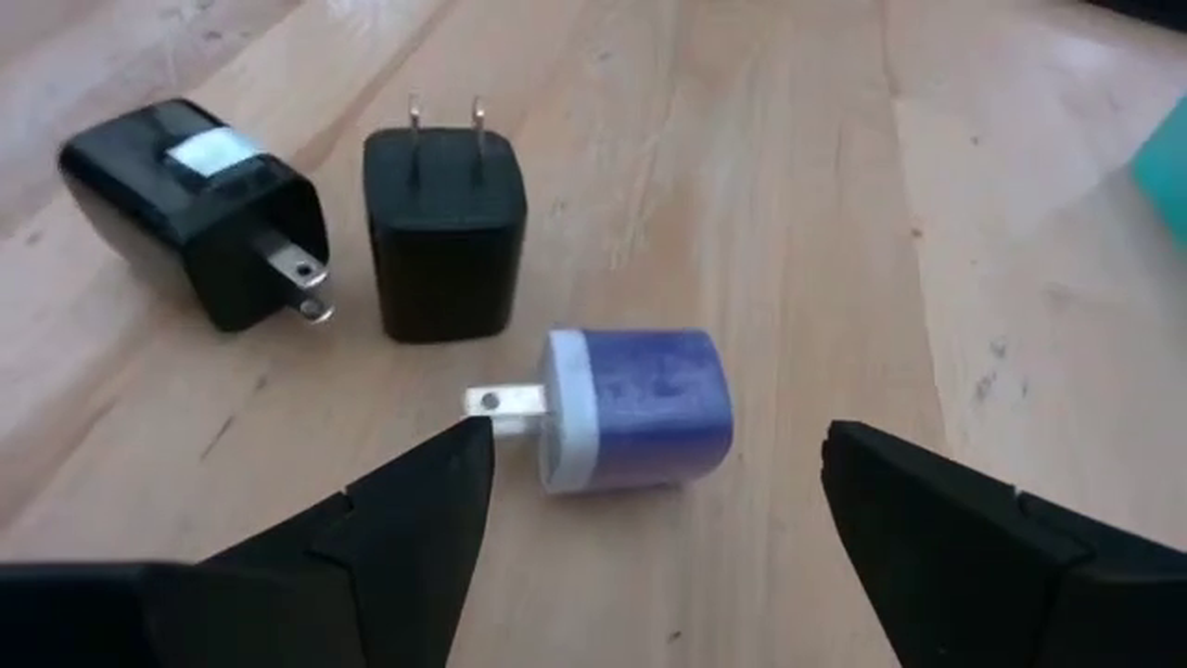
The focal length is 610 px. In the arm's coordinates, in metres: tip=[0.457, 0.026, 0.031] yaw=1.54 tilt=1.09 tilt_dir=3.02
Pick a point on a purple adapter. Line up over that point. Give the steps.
Purple adapter: at (635, 411)
Where the gripper would land: (643, 459)
Gap right in the image: about -0.003 m
Gap up in the image: about 0.006 m
Image right, in the arm's axes = (cos(yaw), sin(yaw)) = (cos(1.54), sin(1.54)) = (0.031, 1.000)
Image up, in the arm's axes = (-sin(yaw), cos(yaw)) = (-1.000, 0.031)
Move = gap right * image right + gap up * image up = -0.003 * (0.031, 1.000) + 0.006 * (-1.000, 0.031) = (-0.006, -0.003) m
New position = tip + move = (0.457, 0.026) + (-0.006, -0.003) = (0.451, 0.023) m
Length of the move = sqrt((-0.006)^2 + (-0.003)^2) = 0.007 m
Already lined up (within 0.02 m)? 0.007 < 0.02, so yes
